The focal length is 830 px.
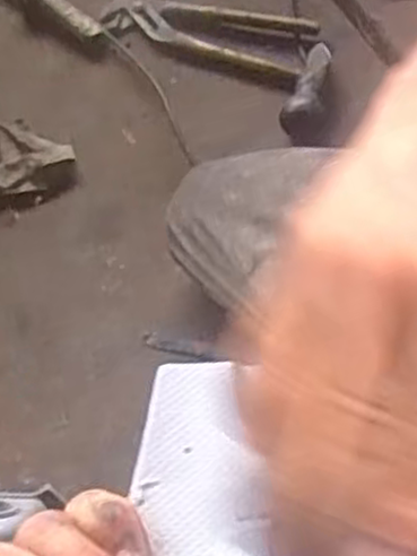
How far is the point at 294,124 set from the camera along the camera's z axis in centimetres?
79.7

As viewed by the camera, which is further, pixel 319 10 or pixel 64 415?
pixel 319 10

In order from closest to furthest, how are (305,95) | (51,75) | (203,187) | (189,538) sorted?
(189,538)
(203,187)
(305,95)
(51,75)

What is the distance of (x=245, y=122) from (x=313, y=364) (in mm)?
614

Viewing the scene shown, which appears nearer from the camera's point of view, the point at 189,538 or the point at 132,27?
the point at 189,538

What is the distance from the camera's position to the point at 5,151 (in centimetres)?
86.1

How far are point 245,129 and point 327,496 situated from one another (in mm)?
638

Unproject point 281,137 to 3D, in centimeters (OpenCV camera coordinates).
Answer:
(7.4, -14.2, 82.6)

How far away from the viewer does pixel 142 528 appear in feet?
0.904

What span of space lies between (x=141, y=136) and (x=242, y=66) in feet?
0.437

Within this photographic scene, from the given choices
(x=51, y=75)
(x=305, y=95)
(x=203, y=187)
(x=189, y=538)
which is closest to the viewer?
(x=189, y=538)

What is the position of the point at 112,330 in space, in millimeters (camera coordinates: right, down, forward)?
(-85, 46, 779)

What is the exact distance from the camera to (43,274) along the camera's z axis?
806 mm

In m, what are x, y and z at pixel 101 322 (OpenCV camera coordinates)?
(-0.096, 0.039, 0.784)

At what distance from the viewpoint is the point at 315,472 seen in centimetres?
23.6

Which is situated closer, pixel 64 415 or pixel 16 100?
pixel 64 415

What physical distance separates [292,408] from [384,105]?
0.114 metres

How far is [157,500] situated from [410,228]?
0.125 m

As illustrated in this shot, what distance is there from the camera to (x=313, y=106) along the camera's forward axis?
31.50 inches

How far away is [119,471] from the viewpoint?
0.724 meters

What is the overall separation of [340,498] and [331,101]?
24.81 inches

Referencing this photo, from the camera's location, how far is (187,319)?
775 millimetres

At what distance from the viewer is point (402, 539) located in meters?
0.221
